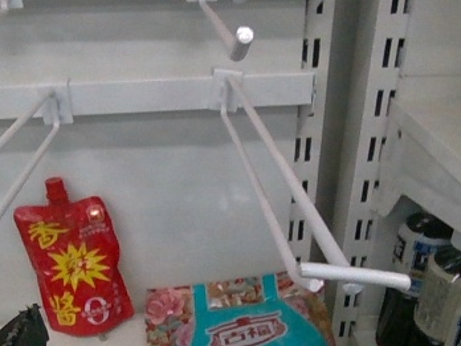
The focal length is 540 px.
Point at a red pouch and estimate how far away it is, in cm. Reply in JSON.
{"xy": [70, 239], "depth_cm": 53.1}
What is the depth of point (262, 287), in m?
0.586
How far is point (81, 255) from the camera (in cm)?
53.9
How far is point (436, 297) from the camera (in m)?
0.492
